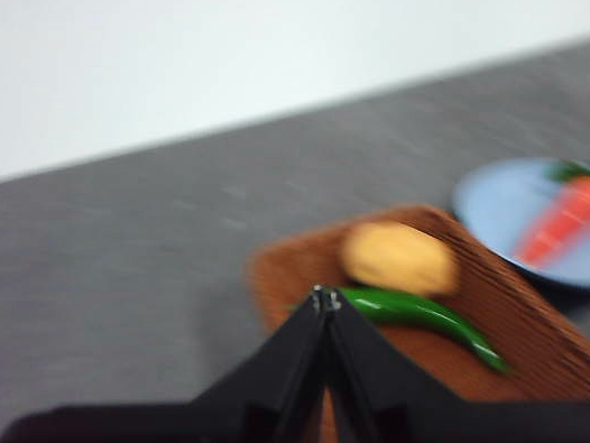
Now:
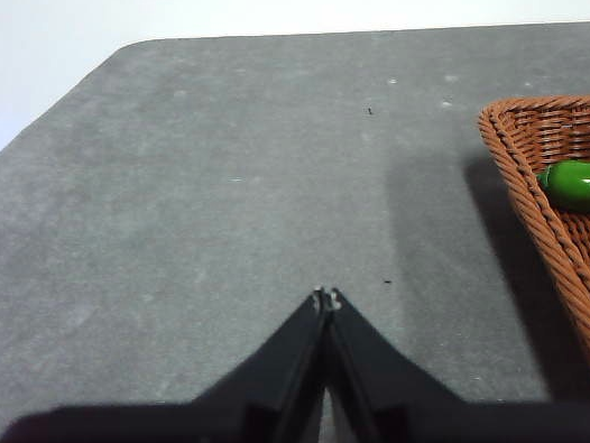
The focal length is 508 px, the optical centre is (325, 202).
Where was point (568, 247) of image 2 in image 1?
hidden
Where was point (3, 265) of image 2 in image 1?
out of view
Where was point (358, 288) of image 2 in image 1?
out of view
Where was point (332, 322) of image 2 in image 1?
on the gripper
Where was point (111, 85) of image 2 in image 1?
out of view
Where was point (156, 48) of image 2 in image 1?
out of view
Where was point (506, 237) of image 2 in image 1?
hidden
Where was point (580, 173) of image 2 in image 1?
hidden
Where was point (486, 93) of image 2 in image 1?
[263, 204]
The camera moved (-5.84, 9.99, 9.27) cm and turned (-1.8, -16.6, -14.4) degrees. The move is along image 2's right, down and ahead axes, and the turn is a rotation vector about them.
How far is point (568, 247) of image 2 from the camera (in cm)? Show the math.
In image 1: hidden, so can't triangulate
Depth by eye ≈ 22.6 cm
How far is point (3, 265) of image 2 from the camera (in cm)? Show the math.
In image 1: out of view, so can't triangulate
Depth by eye ≈ 33.5 cm
